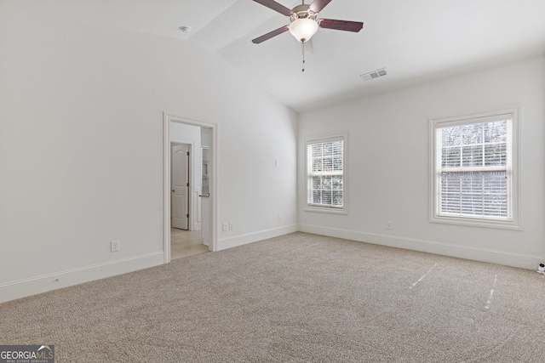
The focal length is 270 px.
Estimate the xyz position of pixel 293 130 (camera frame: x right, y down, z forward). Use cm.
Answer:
(47, -115, 608)

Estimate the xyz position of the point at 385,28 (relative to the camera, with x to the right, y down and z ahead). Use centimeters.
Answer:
(141, -192, 338)

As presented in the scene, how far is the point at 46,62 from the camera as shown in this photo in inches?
114

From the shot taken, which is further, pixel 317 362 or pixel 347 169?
pixel 347 169

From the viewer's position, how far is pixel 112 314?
237 centimetres

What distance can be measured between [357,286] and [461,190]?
2453 mm

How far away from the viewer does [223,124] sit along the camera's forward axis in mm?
4641

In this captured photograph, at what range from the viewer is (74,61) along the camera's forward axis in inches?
122

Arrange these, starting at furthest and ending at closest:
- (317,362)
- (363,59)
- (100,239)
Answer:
1. (363,59)
2. (100,239)
3. (317,362)

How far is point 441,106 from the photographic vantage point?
4.21m

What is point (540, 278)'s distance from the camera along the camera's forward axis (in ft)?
10.6

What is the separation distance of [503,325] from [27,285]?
445cm

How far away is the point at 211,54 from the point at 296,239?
3671 mm

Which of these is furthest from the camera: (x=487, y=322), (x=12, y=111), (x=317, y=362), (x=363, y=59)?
(x=363, y=59)

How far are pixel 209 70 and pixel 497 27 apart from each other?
3843 mm

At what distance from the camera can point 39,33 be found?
2.86m

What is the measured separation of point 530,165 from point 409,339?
3.12m

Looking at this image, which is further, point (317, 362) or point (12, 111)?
point (12, 111)

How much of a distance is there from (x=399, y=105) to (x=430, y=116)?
0.53 m

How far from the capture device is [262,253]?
4352 mm

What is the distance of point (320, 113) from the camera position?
5770mm

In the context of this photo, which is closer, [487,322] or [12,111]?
[487,322]

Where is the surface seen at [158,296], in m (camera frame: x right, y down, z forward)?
(-1.16, 1.17, 2.76)
